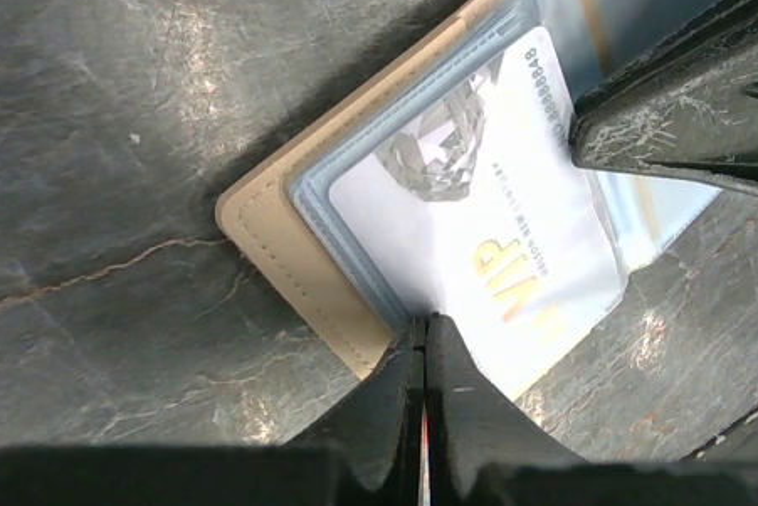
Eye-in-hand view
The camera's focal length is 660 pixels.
Question: What lateral offset separates the white credit card at (469, 209) from the gripper's fingertips? I need it in cm.
Answer: From here, 1.0 cm right.

